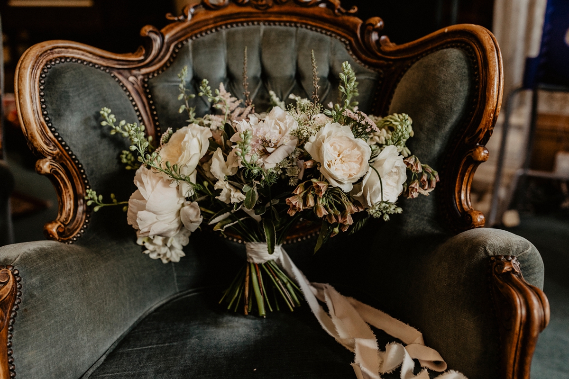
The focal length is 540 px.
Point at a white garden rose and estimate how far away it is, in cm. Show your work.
Pixel: (154, 205)
Endpoints: (143, 166), (161, 235)
Size in the image = sqrt((161 - 143)^2 + (235 - 166)^2) = 71 px
Real size ≈ 9.6 cm
Depth = focal length * real size / size in the image = 540 * 9.6 / 71 = 73.0 cm
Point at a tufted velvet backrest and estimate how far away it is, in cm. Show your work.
Pixel: (262, 67)
Endpoints: (148, 81), (375, 71)
Size in the image = sqrt((375 - 148)^2 + (81 - 71)^2) = 227 px
Real size ≈ 39.9 cm
Depth = focal length * real size / size in the image = 540 * 39.9 / 227 = 94.9 cm
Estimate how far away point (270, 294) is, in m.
0.86
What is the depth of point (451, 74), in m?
0.79
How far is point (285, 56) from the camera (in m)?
0.94
